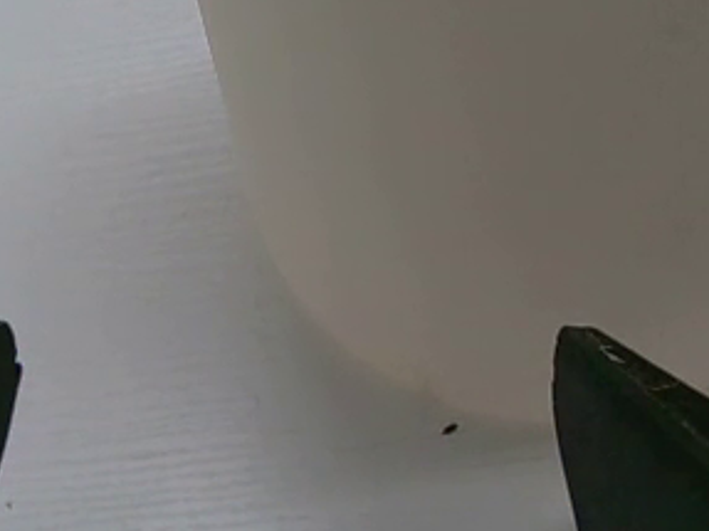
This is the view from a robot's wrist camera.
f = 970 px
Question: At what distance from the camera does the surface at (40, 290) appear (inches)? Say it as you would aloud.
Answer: Ten inches.

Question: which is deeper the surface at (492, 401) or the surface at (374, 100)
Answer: The surface at (492, 401).

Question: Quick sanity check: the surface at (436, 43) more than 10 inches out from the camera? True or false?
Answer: False.

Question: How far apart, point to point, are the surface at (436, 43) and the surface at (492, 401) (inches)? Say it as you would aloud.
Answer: Five inches.

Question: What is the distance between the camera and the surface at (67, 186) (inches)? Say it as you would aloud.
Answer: Eleven inches.

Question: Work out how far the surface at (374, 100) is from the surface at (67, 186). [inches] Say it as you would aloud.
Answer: Six inches.

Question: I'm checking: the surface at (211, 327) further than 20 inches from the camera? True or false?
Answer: False.

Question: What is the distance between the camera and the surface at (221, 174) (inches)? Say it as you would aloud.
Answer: Eleven inches.

